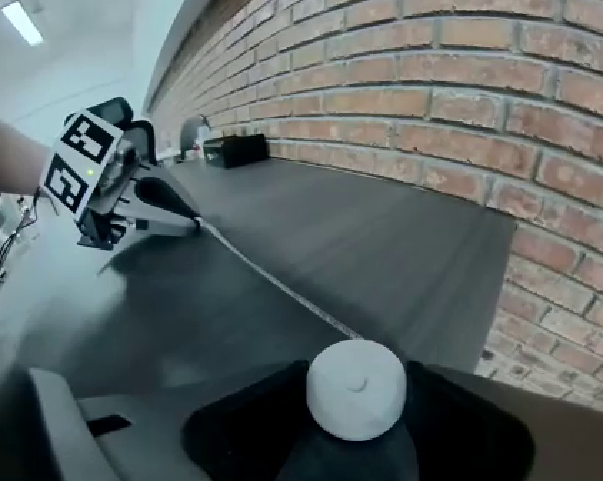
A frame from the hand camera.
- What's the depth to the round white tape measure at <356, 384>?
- 8.3cm
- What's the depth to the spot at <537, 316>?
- 22.2cm
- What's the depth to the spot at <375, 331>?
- 12.7cm
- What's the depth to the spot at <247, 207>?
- 34.9cm
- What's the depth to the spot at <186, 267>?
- 22.4cm
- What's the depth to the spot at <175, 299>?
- 18.5cm
